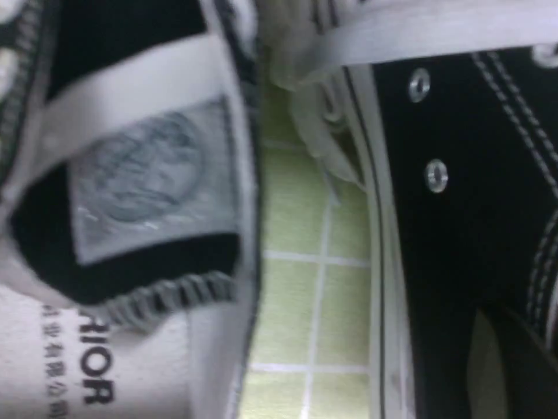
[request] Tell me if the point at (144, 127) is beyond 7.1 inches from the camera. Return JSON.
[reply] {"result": false}
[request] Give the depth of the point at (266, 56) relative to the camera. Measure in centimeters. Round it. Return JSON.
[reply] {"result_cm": 18}
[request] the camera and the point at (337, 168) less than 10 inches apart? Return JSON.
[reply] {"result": true}
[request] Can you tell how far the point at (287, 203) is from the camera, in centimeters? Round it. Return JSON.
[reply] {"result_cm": 19}
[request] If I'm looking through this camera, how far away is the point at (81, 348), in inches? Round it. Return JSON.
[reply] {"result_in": 6}
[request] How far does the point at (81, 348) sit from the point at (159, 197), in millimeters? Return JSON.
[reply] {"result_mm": 79}
